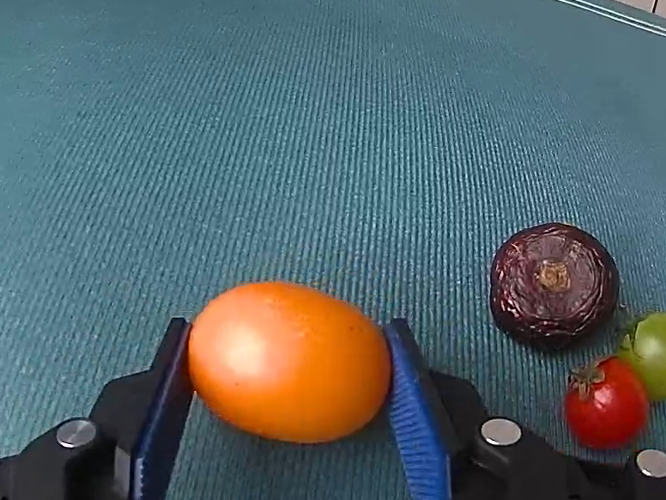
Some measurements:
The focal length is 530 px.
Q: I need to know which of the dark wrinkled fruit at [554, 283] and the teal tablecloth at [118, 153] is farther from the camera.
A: the teal tablecloth
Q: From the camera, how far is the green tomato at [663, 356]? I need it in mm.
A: 124 mm
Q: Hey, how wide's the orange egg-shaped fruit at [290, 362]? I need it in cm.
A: 4.3 cm
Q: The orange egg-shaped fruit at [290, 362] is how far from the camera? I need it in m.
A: 0.097 m
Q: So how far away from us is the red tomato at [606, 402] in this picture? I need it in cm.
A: 11.7 cm
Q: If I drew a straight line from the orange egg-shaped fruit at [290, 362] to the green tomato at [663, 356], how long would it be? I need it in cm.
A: 11.8 cm
